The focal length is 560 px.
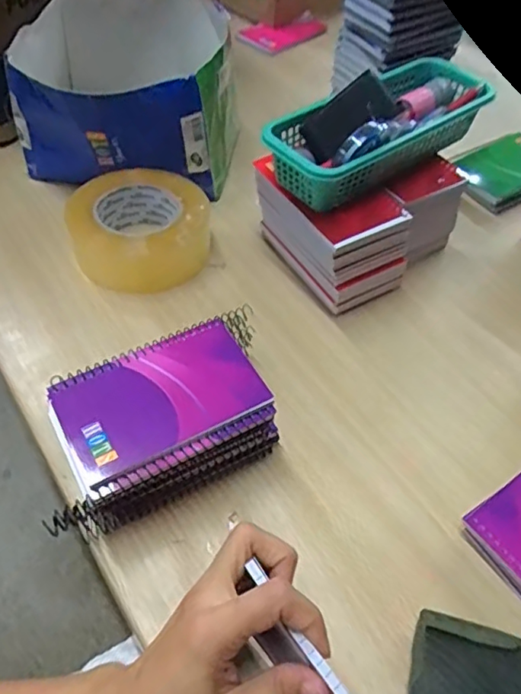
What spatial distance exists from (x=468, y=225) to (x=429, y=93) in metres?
0.170

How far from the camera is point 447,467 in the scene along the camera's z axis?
43.9 centimetres

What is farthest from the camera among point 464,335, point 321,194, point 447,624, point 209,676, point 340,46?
point 340,46

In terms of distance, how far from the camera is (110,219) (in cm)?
57.5

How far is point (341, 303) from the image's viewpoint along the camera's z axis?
1.698 feet

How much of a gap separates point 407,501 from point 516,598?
92 millimetres

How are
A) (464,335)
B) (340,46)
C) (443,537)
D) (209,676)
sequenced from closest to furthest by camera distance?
(209,676) → (443,537) → (464,335) → (340,46)

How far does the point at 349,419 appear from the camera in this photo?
0.466m

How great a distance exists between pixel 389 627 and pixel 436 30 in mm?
699

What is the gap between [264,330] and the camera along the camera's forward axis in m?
0.506

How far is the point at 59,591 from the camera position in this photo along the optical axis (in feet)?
4.180

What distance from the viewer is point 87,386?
379 millimetres

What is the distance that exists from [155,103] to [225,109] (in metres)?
0.104

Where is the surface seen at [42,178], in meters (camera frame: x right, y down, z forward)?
(-0.253, -0.196, 0.646)

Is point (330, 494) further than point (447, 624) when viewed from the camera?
Yes

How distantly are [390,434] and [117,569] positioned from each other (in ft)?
0.765

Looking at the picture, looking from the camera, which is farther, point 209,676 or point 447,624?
point 447,624

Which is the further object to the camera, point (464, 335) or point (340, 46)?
point (340, 46)

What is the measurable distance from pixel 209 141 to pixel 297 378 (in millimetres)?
271

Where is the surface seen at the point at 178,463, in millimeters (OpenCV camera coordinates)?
(-52, 74, 355)

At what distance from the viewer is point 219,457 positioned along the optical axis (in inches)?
15.64

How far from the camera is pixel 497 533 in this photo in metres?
0.379

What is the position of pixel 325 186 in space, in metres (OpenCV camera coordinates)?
(0.053, -0.130, 0.452)
